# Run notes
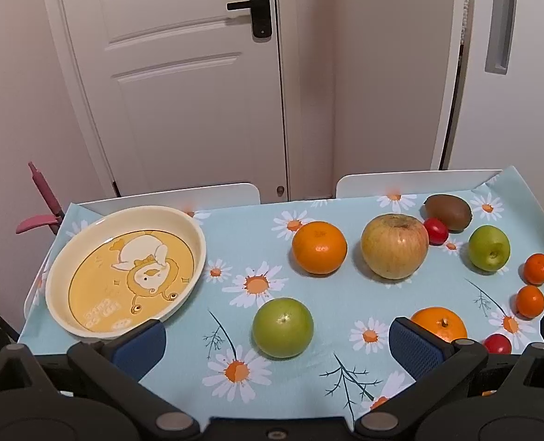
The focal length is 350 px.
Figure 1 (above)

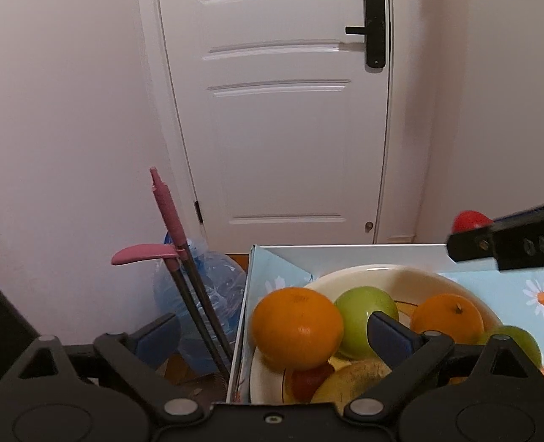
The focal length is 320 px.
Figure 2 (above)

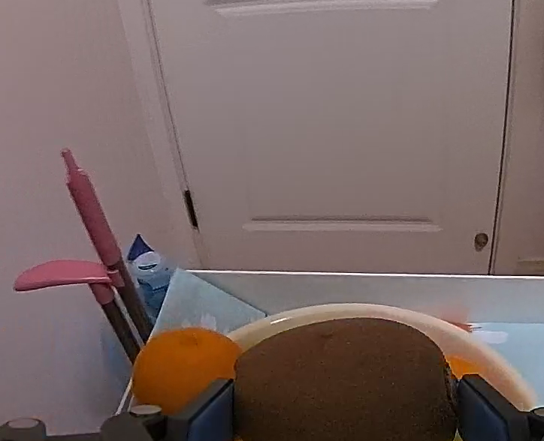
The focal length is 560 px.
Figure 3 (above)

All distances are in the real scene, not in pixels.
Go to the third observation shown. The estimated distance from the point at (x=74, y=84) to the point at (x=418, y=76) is 0.684 meters.
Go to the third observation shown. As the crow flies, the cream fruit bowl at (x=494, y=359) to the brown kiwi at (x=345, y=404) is 0.169 meters.
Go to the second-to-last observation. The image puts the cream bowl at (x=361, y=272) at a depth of 0.254 meters.
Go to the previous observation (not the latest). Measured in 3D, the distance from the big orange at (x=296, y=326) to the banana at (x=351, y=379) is 0.044 meters.
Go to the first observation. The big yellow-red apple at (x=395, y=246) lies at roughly 0.320 meters from the camera.
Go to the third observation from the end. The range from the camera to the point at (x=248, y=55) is 1.121 meters.
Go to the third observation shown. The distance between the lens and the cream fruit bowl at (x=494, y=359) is 0.261 meters.
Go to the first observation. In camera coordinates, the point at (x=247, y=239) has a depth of 0.418 meters.
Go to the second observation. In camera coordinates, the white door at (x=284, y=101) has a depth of 1.030 meters.
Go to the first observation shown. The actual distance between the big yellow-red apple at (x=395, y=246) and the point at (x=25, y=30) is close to 1.235 meters.
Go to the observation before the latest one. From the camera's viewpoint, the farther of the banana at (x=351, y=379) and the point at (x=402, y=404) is the banana at (x=351, y=379).
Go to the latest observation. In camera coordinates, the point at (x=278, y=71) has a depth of 1.162 meters.
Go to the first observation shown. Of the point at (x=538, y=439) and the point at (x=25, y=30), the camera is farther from the point at (x=25, y=30).
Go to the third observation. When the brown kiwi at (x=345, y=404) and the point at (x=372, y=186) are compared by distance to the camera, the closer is the brown kiwi at (x=345, y=404).
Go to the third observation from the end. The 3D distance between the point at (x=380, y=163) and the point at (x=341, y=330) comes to 0.584 meters.
